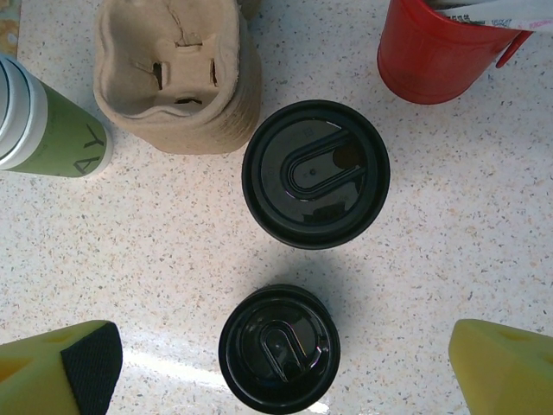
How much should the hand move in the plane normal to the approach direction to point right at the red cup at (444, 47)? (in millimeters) 106 mm to the right; 71 mm up
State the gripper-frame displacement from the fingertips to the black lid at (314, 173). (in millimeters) 19 mm to the right; 7 mm up; 113 mm forward
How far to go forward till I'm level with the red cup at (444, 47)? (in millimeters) 175 mm
